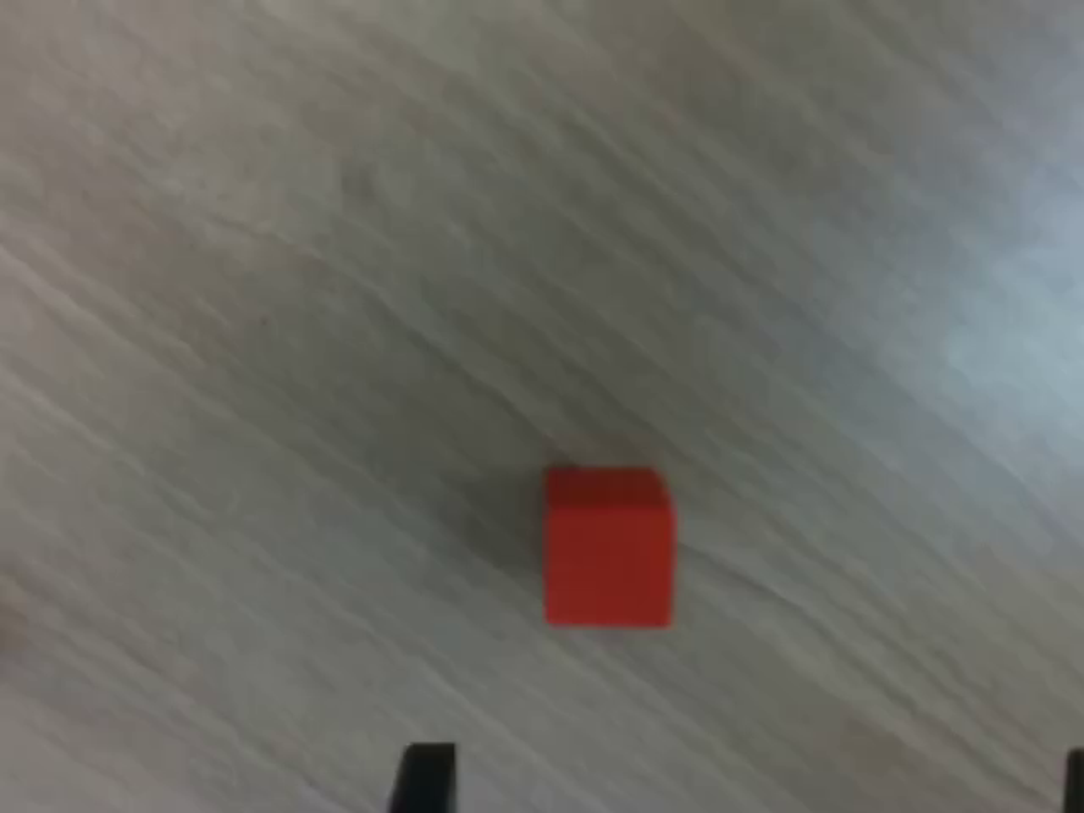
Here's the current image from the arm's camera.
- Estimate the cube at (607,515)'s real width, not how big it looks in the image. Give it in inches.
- Probably around 1.0 in.
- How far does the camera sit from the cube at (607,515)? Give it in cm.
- It's about 19.8 cm away.
